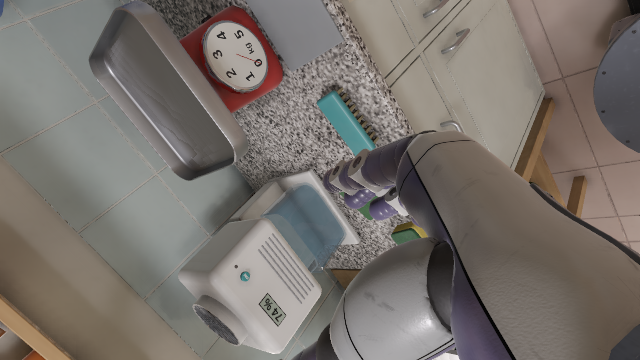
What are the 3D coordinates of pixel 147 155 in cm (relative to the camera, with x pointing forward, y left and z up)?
(90.9, 40.5, 5.7)

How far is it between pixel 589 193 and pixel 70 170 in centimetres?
167.4

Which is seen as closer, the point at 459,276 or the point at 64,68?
the point at 459,276

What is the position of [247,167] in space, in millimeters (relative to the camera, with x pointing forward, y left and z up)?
(1020, 191, 33)

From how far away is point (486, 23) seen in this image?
1.020 m

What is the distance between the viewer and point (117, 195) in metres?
0.853

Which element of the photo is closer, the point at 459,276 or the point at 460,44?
the point at 459,276

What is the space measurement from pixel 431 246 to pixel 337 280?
3.863 feet

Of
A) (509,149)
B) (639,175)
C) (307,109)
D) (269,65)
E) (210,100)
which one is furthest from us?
(639,175)

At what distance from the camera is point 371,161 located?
0.551 feet

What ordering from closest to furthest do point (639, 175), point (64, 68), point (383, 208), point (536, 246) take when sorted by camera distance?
point (536, 246) → point (383, 208) → point (64, 68) → point (639, 175)

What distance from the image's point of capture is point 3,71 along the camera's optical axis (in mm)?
755

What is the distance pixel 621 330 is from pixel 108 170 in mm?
940

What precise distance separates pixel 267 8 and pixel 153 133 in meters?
0.318

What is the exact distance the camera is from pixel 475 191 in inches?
3.91

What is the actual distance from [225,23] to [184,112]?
16.4 centimetres

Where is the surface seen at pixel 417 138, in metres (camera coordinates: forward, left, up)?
(0.137, -0.034, 0.015)

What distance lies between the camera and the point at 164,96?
0.664 meters

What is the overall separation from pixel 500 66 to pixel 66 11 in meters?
1.055

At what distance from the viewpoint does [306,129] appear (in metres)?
0.801

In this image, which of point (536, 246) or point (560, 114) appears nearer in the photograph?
point (536, 246)

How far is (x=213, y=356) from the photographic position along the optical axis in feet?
3.072

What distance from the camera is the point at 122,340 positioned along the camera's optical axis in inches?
32.22
